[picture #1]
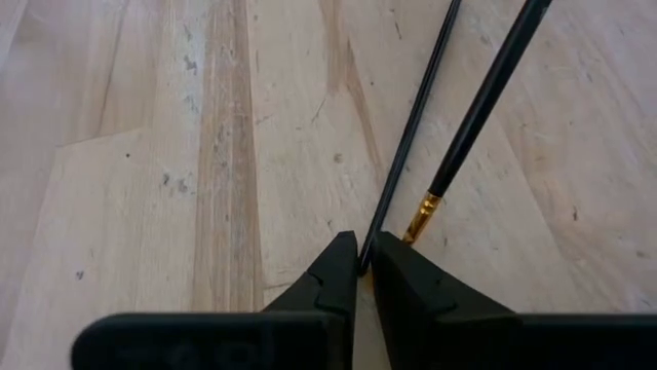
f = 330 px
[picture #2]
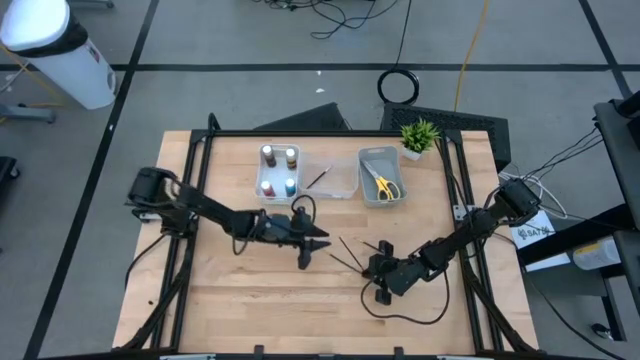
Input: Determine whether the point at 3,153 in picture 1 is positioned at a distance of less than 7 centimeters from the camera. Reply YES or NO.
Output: NO.
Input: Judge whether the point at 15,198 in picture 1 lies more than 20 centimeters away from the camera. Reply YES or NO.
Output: NO.
